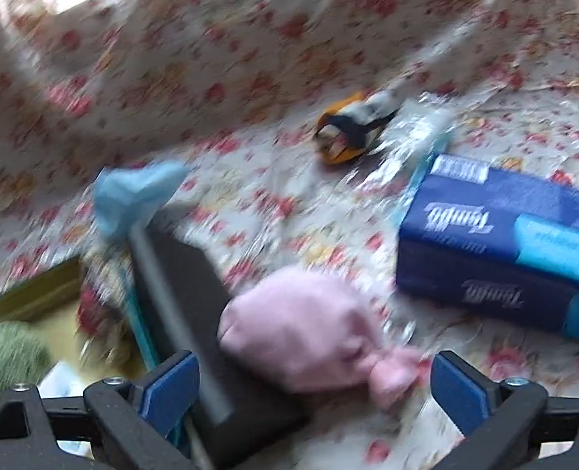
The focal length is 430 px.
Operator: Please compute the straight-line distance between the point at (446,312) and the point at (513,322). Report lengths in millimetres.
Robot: 47mm.
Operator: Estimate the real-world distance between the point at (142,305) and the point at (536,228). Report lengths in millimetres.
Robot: 253mm.
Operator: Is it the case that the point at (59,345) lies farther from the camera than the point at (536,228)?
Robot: Yes.
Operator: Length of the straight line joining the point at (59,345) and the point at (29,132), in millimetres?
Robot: 269mm.
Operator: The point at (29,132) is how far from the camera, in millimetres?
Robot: 425mm.
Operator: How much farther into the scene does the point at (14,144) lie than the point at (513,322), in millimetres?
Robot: 159mm.
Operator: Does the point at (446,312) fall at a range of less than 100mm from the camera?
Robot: No.
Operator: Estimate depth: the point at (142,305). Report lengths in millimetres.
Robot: 261mm.
